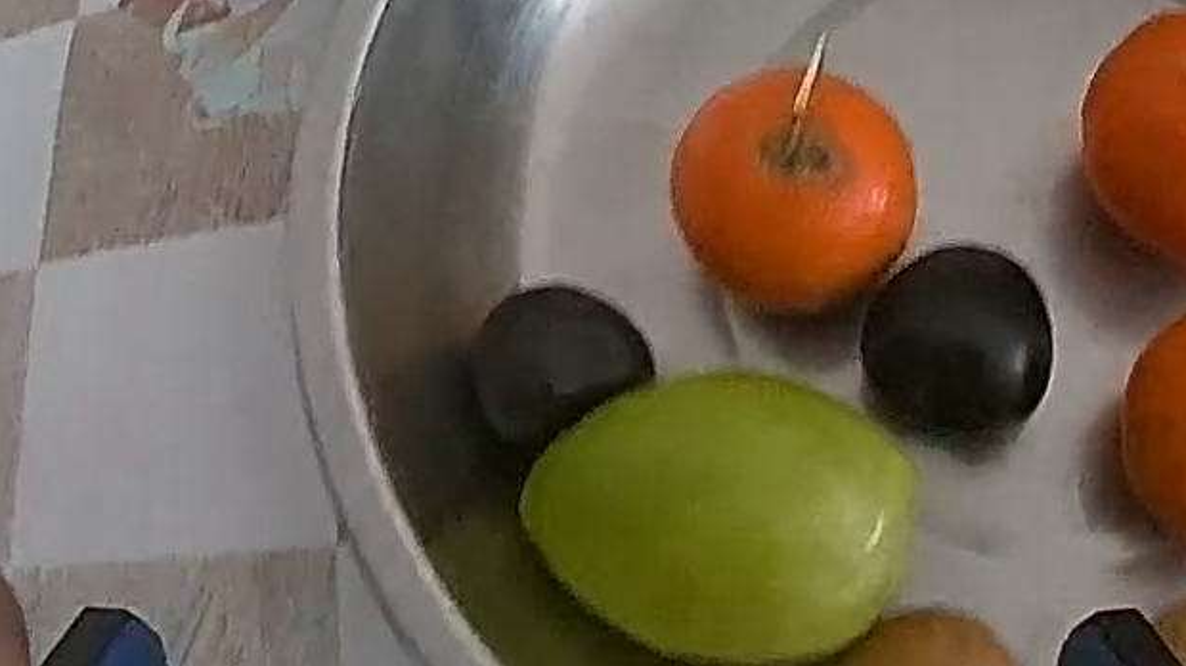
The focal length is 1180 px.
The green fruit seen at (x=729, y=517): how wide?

roughly 5.1 centimeters

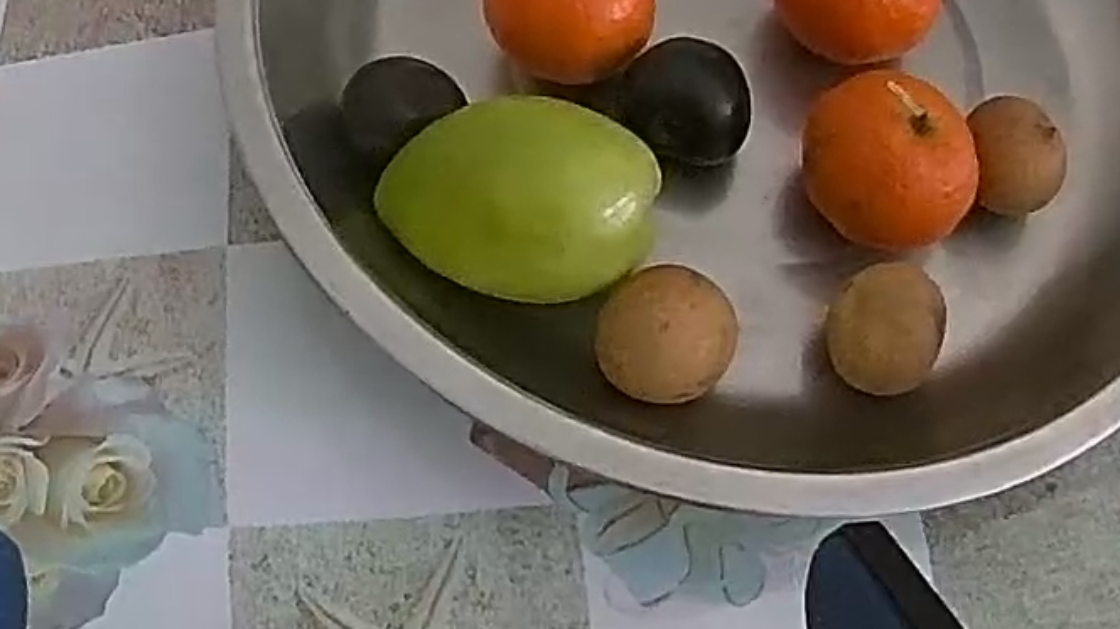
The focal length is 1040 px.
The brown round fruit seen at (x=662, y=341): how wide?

roughly 2.6 centimeters

